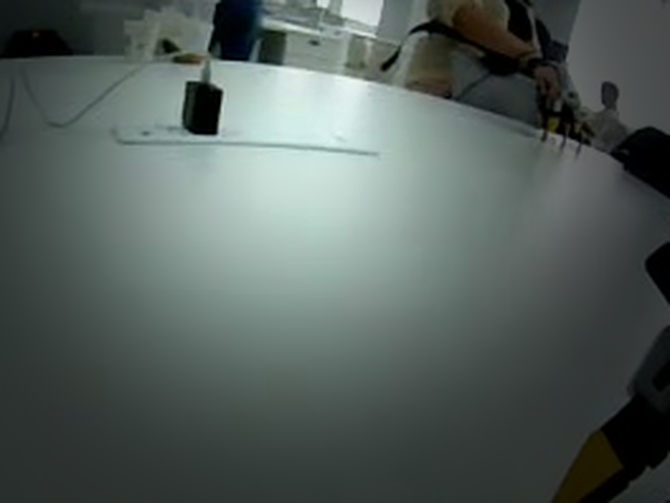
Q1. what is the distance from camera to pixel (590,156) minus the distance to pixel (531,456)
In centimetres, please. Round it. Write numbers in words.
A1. One hundred thirty-one centimetres

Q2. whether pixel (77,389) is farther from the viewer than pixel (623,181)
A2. No

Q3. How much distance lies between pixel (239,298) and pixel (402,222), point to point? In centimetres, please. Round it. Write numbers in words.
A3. Twenty-two centimetres

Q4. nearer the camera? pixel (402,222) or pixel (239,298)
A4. Pixel (239,298)

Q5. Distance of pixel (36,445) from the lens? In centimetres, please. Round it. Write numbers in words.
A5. Seventeen centimetres

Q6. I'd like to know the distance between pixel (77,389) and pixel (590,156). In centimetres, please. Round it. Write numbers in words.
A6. One hundred sixty-nine centimetres

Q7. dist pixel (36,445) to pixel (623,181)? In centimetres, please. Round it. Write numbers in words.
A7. One hundred fifty-two centimetres

